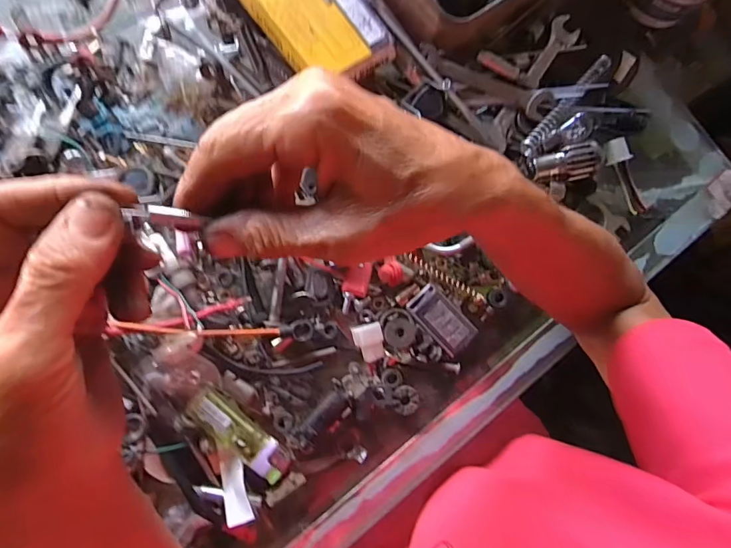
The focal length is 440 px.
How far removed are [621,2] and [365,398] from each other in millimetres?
427

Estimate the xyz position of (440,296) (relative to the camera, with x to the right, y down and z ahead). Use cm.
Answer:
(6.1, 1.8, 35.4)

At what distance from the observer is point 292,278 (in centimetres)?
34.0

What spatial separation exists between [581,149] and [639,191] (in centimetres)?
8.2

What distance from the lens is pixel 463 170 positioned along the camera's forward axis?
0.554 feet

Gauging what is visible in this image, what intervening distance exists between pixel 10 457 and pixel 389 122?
16.7 cm

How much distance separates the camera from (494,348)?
1.212 ft

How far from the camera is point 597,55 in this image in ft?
1.257

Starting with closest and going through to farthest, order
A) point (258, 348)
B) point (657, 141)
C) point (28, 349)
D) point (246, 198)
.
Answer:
1. point (28, 349)
2. point (246, 198)
3. point (258, 348)
4. point (657, 141)

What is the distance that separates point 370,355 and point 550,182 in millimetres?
207

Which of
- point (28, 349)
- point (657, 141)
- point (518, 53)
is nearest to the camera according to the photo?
point (28, 349)

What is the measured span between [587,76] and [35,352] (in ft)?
1.392

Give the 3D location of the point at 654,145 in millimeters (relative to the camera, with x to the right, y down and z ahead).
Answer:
(282, -125, 428)

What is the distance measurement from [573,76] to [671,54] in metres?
0.266

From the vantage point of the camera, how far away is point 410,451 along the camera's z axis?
1.162ft

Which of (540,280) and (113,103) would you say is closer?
(540,280)

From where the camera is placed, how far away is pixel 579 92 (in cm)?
36.8

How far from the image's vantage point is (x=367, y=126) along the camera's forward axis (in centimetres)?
15.2

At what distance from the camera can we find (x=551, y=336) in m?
0.373

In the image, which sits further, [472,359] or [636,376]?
[472,359]

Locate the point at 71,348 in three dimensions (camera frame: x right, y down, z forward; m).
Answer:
(-0.098, 0.025, 0.146)

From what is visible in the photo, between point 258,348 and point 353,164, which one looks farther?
point 258,348

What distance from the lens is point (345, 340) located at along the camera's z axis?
0.352 metres
